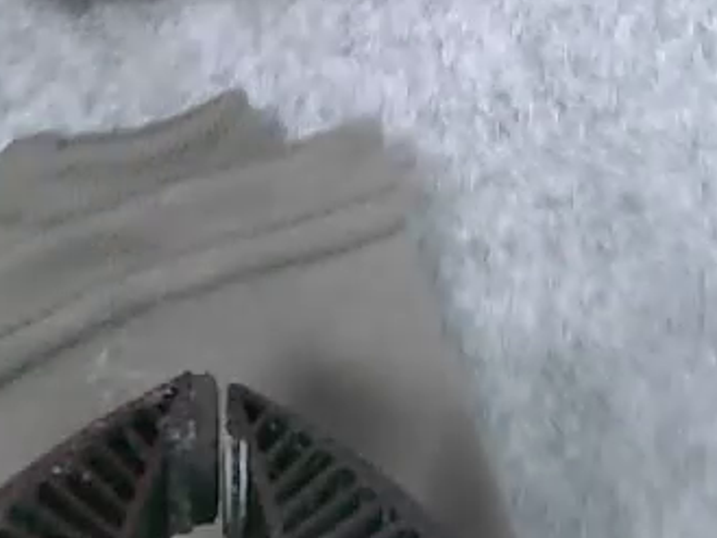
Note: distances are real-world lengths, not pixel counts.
Question: Measure the straight-line distance from the spot at (210, 264) to the spot at (3, 406). Tell me briefly.
Answer: 44mm

Question: What depth would a depth sensor at the camera report for the spot at (210, 264)? Tell me briefly.
Answer: 182mm or so.

Question: The spot at (556, 406) and the spot at (20, 364): which is further from the camera? Answer in a sentence.
Answer: The spot at (556, 406), it's more distant.

Question: Let me know the depth of the spot at (3, 406). Tell me briefly.
Answer: Around 169mm.

Question: Depth of the spot at (323, 105) from the viewer? Tell me briefly.
Answer: 189mm, roughly.

Question: Guess how far the spot at (77, 336) is from the lens. Tell me briefly.
Answer: About 174mm.

Question: Judging from the image, how far is the spot at (99, 164) from the spot at (556, 406)? Tell me briefly.
Answer: roughly 104mm

